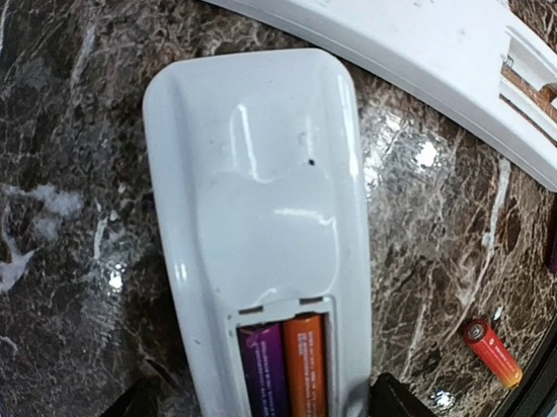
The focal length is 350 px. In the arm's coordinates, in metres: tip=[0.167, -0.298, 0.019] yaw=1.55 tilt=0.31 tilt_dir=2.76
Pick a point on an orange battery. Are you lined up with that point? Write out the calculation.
Orange battery: pixel (308, 383)
Spot straight below the gripper: (264, 396)
Gap right in the picture ~ 0.009 m
Gap up in the picture ~ 0.014 m
Picture right, in the arm's axes = (cos(yaw), sin(yaw)) = (cos(1.55), sin(1.55)) = (0.021, 1.000)
Picture up, in the arm's axes = (-sin(yaw), cos(yaw)) = (-1.000, 0.021)
Move = gap right * picture right + gap up * picture up = 0.009 * (0.021, 1.000) + 0.014 * (-1.000, 0.021) = (-0.014, 0.009) m
Target = tip + move = (0.167, -0.298) + (-0.014, 0.009) = (0.153, -0.289) m
Distance to move = sqrt((-0.014)**2 + 0.009**2) = 0.017 m
Lined up (within 0.02 m)? 0.017 < 0.02, so yes
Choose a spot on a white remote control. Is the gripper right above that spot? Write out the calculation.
White remote control: pixel (256, 200)
Spot straight below the gripper: (264, 396)
Gap right in the picture ~ -0.003 m
Gap up in the picture ~ 0.059 m
Picture right, in the arm's axes = (cos(yaw), sin(yaw)) = (cos(1.55), sin(1.55)) = (0.021, 1.000)
Picture up, in the arm's axes = (-sin(yaw), cos(yaw)) = (-1.000, 0.021)
Move = gap right * picture right + gap up * picture up = -0.003 * (0.021, 1.000) + 0.059 * (-1.000, 0.021) = (-0.059, -0.002) m
Target = tip + move = (0.167, -0.298) + (-0.059, -0.002) = (0.108, -0.300) m
Distance to move = sqrt((-0.059)**2 + (-0.002)**2) = 0.059 m
Lined up (within 0.02 m)? 0.059 >= 0.02, so no
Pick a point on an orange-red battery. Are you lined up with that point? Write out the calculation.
Orange-red battery: pixel (490, 350)
Spot straight below the gripper: (264, 396)
Gap right in the picture ~ 0.081 m
Gap up in the picture ~ 0.003 m
Picture right, in the arm's axes = (cos(yaw), sin(yaw)) = (cos(1.55), sin(1.55)) = (0.021, 1.000)
Picture up, in the arm's axes = (-sin(yaw), cos(yaw)) = (-1.000, 0.021)
Move = gap right * picture right + gap up * picture up = 0.081 * (0.021, 1.000) + 0.003 * (-1.000, 0.021) = (-0.001, 0.081) m
Target = tip + move = (0.167, -0.298) + (-0.001, 0.081) = (0.166, -0.217) m
Distance to move = sqrt((-0.001)**2 + 0.081**2) = 0.081 m
Lined up (within 0.02 m)? 0.081 >= 0.02, so no
